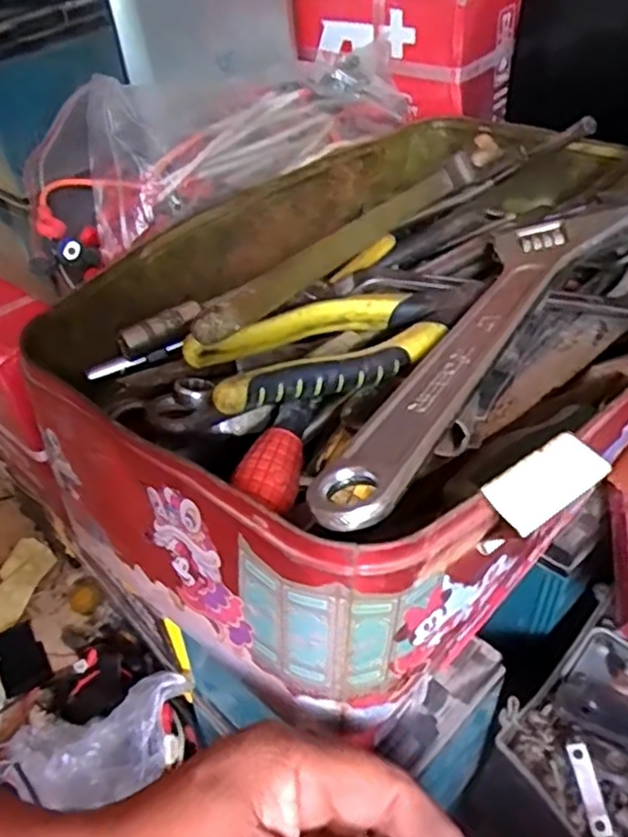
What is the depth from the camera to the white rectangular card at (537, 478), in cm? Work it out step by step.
Edges: (499, 515), (590, 447)
Physical size parallel to the image plane ≈ 4.1 cm
Size in the image = √((590 - 499)² + (515 - 447)²) = 114 px
Focal length ≈ 700 px
Depth = focal length · physical size / size in the image = 700 · 4.1 / 114 = 25.2 cm
